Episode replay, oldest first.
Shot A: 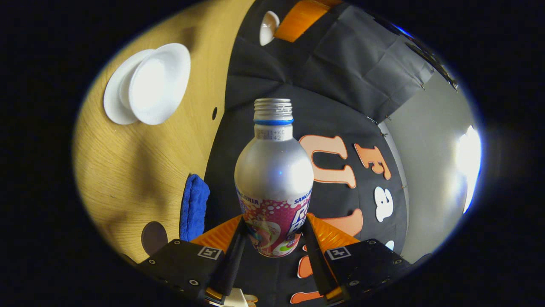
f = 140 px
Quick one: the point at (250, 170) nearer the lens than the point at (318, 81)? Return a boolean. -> True
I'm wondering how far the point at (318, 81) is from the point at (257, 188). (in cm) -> 86.7 cm.
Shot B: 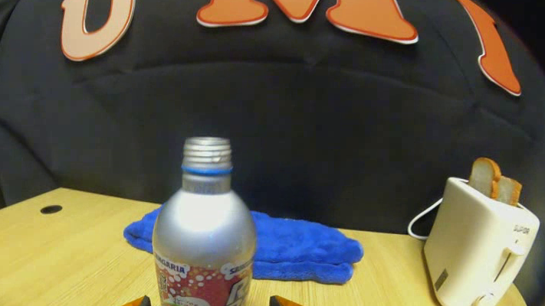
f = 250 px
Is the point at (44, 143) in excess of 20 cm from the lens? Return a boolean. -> True
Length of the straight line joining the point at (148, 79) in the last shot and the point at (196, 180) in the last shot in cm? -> 38.6 cm.
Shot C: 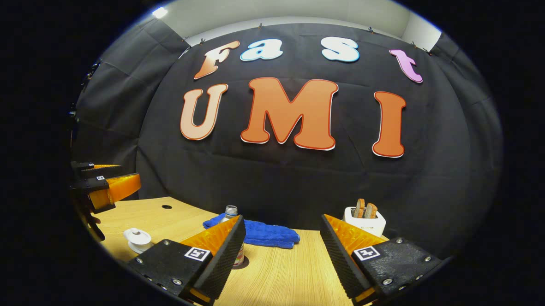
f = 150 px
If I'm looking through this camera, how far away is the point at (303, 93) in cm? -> 54.2 cm.
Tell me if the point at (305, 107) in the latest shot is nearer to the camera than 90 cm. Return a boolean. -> True
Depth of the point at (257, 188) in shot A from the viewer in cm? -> 7.8 cm.
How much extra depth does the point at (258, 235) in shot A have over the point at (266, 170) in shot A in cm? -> 2.1 cm.
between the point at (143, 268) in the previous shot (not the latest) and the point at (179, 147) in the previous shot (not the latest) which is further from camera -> The point at (179, 147) in the previous shot (not the latest).
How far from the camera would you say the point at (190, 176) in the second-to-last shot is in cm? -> 10.9 cm.
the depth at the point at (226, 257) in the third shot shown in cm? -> 7.3 cm.
